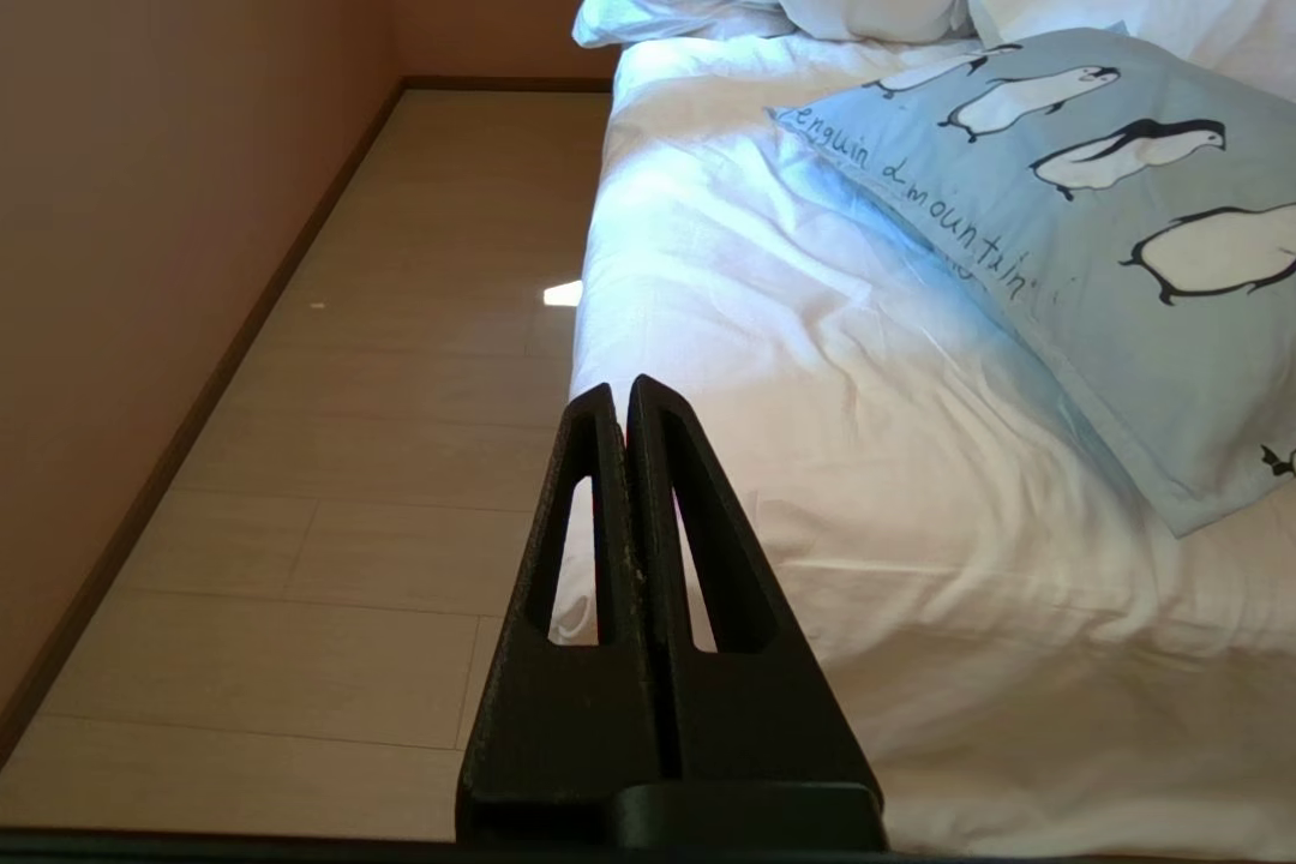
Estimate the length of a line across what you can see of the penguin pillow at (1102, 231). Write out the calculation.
Actual size ≈ 25.2 cm
Edge pixels: (1007, 324), (1250, 89)
Size in pixels = √((1250 - 1007)² + (324 - 89)²) = 338 px
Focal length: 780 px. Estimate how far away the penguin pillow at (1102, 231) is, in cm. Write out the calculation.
Distance from the camera = focal length × actual size / size in pixels = 780 × 25.2 / 338 = 58.2 cm
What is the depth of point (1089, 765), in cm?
56.8
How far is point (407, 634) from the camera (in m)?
1.104
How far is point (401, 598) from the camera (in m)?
1.146
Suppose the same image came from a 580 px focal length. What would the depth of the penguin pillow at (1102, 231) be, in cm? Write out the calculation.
Distance from the camera = focal length × actual size / size in pixels = 580 × 25.2 / 338 = 43.2 cm
